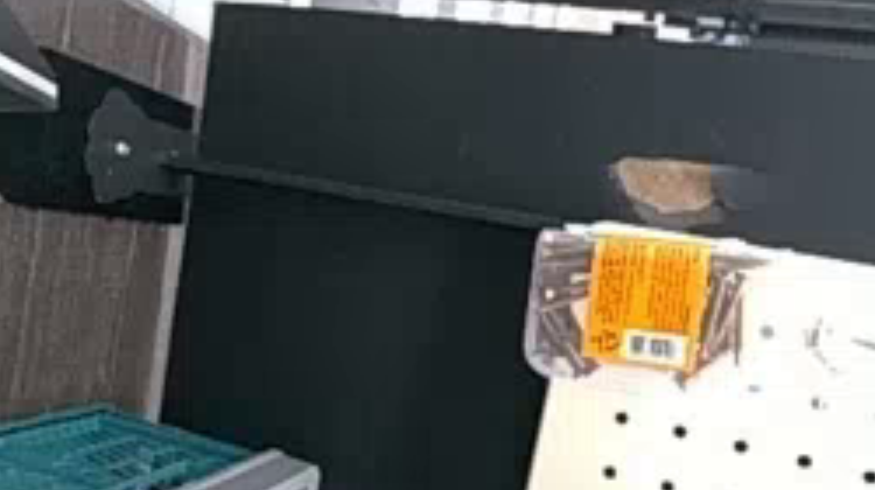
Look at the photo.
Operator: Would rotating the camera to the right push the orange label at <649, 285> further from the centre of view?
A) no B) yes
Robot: A)
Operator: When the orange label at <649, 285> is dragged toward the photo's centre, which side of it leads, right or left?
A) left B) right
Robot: A)
